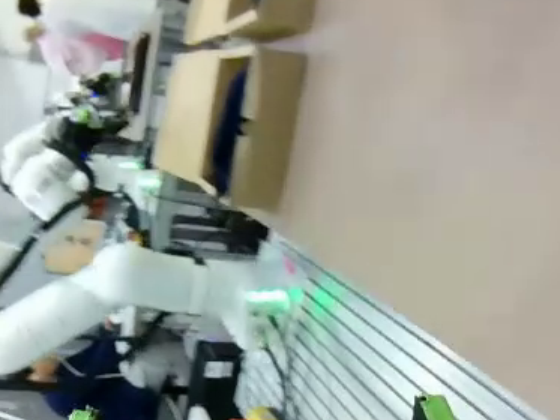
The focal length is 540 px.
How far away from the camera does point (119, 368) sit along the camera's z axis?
9.034ft

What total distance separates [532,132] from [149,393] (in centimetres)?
283.8

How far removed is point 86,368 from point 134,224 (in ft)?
2.712

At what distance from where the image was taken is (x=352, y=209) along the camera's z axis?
642mm

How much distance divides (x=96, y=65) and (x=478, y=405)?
442.1 cm

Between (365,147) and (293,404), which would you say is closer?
(365,147)

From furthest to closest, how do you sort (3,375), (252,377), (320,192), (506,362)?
1. (252,377)
2. (3,375)
3. (320,192)
4. (506,362)

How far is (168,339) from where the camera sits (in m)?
2.771

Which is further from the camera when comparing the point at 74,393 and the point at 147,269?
the point at 74,393

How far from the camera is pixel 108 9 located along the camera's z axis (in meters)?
3.758

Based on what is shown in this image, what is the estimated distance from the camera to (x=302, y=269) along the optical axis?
1028 mm

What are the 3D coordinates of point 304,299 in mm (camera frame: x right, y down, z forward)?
(46, 166, 1019)

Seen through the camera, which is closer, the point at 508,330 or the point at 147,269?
the point at 508,330

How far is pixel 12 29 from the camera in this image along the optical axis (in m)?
5.283

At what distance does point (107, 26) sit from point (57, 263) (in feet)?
6.063

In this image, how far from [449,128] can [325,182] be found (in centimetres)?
24.3

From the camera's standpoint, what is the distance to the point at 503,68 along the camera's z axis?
43.5 cm

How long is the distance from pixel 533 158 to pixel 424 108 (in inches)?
6.34

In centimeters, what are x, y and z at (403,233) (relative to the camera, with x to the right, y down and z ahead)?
(12.5, 2.2, 54.6)

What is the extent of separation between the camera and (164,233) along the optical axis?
8.288 feet

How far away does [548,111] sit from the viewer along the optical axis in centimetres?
38.5

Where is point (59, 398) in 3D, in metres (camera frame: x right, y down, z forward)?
(-1.210, 1.024, 2.718)

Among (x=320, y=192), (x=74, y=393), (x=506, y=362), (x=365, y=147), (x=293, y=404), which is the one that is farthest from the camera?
(x=74, y=393)
